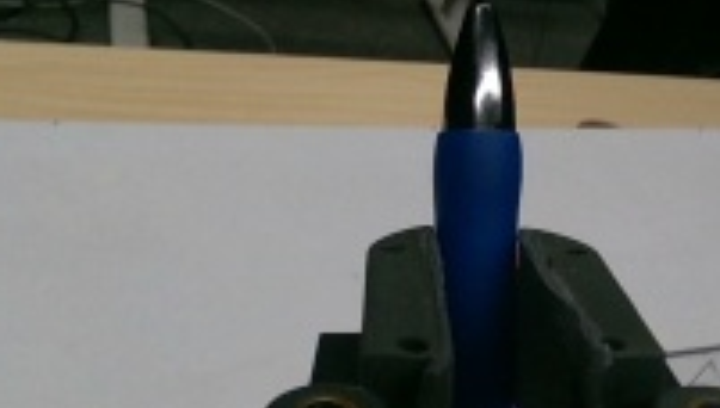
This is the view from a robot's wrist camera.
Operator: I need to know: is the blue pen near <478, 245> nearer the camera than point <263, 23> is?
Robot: Yes.
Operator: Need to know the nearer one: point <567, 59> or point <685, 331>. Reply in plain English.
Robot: In this photo, of point <567, 59> and point <685, 331>, the one closer to the camera is point <685, 331>.
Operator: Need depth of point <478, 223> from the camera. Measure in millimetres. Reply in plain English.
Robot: From where the picture was taken, point <478, 223> is about 100 millimeters away.
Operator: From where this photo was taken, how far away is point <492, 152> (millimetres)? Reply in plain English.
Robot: The z-distance from the camera to point <492, 152> is 100 millimeters.
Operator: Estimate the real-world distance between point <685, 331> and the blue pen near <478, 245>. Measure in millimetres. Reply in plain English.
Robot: Point <685, 331> and the blue pen near <478, 245> are 313 millimeters apart.
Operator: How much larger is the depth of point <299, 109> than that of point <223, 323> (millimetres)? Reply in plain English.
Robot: From the viewpoint, point <299, 109> is farther than point <223, 323> by approximately 154 millimeters.
